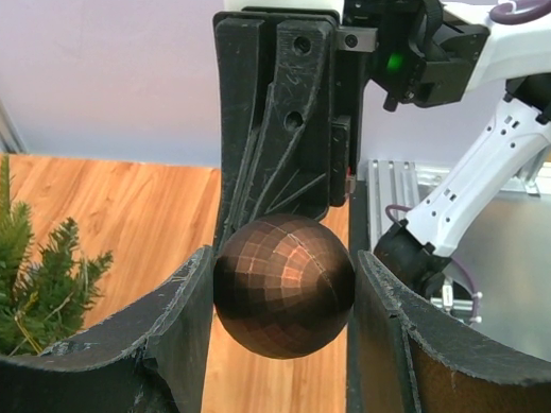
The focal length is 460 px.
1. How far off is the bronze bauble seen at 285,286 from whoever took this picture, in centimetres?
Roughly 13.3 centimetres from the viewpoint.
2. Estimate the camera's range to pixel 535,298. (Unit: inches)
It's 26.3 inches away.
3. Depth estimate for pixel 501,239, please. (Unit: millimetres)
Roughly 747 millimetres.
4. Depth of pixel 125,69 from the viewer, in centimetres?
The depth is 81.1 centimetres.
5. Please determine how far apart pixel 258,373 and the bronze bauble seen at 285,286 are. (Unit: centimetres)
Somewhere around 51.1 centimetres.
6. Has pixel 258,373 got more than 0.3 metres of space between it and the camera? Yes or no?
yes
